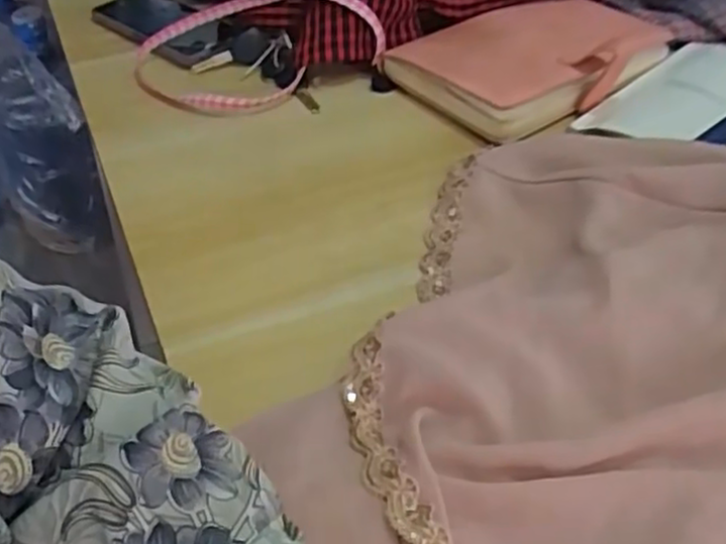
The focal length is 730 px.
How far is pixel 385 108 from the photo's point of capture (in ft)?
2.08

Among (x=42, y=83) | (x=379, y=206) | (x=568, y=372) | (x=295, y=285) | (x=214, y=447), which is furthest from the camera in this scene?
(x=42, y=83)

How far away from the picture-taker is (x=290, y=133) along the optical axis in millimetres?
608

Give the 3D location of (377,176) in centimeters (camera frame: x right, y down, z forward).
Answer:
(0.9, -7.2, 55.4)

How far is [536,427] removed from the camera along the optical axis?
373mm

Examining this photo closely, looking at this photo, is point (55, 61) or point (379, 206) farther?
point (55, 61)

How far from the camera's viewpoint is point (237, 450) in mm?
316

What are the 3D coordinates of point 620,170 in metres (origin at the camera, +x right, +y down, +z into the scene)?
(0.171, -0.070, 0.529)

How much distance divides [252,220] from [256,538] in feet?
0.94

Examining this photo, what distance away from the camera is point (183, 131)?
60.7 cm

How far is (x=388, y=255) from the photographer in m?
0.50

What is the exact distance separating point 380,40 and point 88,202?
3.049 feet

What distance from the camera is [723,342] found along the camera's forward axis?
422 mm

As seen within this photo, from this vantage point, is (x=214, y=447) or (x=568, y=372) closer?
(x=214, y=447)

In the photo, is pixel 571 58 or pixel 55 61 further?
pixel 55 61

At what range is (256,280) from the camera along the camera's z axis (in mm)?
481

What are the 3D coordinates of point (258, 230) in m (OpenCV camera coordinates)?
(-0.075, -0.030, 0.518)

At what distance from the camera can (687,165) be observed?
1.712 ft

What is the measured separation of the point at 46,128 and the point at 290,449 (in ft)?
3.61

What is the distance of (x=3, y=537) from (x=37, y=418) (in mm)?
48

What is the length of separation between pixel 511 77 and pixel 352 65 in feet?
0.45

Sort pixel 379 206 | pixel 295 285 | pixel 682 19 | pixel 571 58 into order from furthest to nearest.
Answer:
pixel 682 19
pixel 571 58
pixel 379 206
pixel 295 285

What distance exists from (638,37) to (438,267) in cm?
29.0
